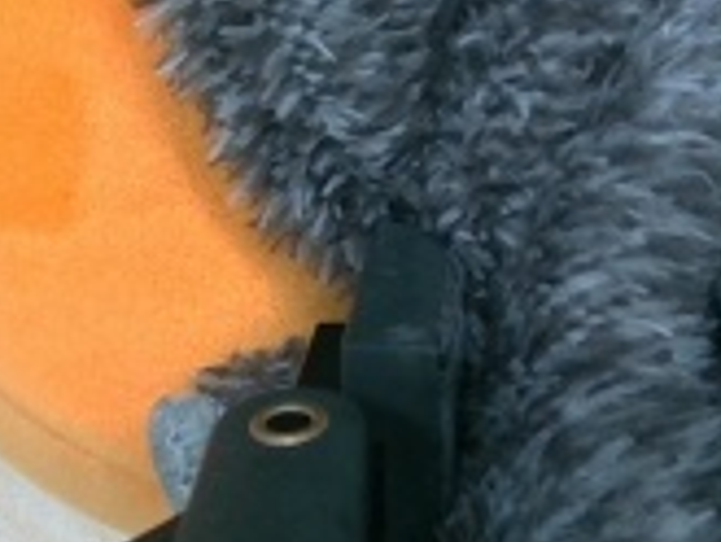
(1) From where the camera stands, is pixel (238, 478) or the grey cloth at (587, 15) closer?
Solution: pixel (238, 478)
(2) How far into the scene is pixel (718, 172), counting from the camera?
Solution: 8.1 centimetres
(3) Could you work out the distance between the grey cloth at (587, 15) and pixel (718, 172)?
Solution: 2.0 centimetres
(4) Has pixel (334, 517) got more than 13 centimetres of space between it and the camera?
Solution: no
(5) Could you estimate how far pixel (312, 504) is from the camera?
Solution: 6.3 centimetres
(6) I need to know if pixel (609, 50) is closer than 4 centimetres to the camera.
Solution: no
